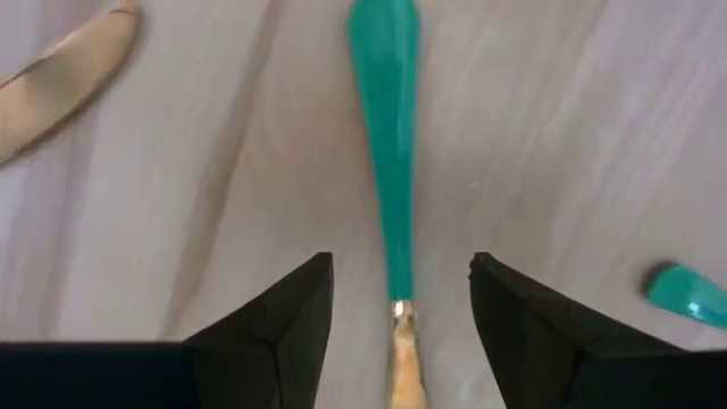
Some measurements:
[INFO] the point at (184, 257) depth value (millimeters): 129
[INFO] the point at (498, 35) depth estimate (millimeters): 112
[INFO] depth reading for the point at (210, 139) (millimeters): 119
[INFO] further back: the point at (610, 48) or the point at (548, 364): point at (610, 48)
